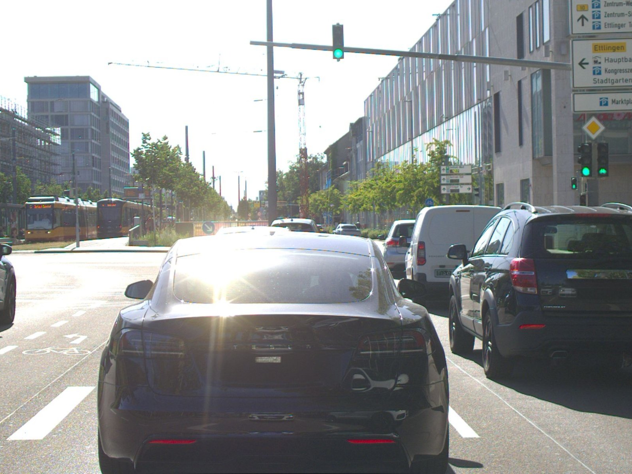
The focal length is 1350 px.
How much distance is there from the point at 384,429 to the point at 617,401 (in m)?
5.63

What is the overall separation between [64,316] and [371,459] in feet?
48.5

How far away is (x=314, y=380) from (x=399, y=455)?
0.57 metres

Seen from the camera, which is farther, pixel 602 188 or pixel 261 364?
pixel 602 188

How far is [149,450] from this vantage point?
22.9 feet

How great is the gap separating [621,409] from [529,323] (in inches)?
62.7

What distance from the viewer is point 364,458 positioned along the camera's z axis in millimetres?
6749

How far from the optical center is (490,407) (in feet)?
36.5

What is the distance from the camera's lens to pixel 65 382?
42.0 ft

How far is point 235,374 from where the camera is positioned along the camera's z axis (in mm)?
6885

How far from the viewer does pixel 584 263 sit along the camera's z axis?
12.3 metres

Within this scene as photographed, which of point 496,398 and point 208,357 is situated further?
point 496,398

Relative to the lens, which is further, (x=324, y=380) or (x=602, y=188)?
(x=602, y=188)

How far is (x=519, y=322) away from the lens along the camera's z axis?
12.6m

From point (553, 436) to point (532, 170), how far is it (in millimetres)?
66899

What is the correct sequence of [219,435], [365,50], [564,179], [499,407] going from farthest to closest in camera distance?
[564,179], [365,50], [499,407], [219,435]

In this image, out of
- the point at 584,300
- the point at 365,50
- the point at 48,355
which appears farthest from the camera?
the point at 365,50

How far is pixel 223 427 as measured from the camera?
677 cm

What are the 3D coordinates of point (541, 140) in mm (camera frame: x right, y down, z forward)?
(12156, -5153, 73116)

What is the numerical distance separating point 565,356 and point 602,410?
1.13 m

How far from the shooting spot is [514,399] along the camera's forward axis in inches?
468

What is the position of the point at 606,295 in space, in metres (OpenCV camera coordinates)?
(2.61, 0.52, 12.20)

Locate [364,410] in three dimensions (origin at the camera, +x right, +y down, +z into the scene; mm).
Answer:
(242, 858, 6751)
